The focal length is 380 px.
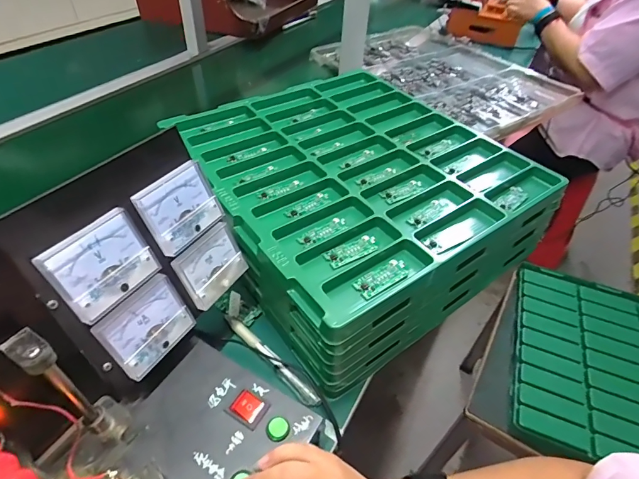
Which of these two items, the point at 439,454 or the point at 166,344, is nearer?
the point at 166,344

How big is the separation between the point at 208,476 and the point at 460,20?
1.365 m

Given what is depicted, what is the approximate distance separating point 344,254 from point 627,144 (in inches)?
47.34

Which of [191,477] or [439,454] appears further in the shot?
[439,454]

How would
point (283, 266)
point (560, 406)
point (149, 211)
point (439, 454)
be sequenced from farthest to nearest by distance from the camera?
point (439, 454) → point (560, 406) → point (283, 266) → point (149, 211)

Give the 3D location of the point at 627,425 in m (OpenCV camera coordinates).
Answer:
(0.511, 0.309, 0.637)

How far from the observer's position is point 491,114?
2.650ft

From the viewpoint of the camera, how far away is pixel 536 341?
736 mm

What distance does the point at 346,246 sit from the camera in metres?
0.390

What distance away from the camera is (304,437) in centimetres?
30.3

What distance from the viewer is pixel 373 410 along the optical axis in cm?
107.5

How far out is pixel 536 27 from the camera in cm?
117.4

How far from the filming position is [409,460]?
100.4 cm

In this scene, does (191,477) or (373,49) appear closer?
(191,477)

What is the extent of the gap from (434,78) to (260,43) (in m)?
0.521

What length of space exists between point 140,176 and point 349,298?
7.81 inches

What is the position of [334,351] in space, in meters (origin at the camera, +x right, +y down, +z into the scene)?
(0.013, 0.097, 0.332)

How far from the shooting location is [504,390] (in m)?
0.753

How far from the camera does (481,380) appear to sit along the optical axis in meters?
0.783

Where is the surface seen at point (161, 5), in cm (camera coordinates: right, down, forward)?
(-47.0, -69.4, 113.9)

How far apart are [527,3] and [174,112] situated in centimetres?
120.4

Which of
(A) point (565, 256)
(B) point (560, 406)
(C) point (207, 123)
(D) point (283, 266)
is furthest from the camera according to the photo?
(A) point (565, 256)

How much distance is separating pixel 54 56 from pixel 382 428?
1.332 m
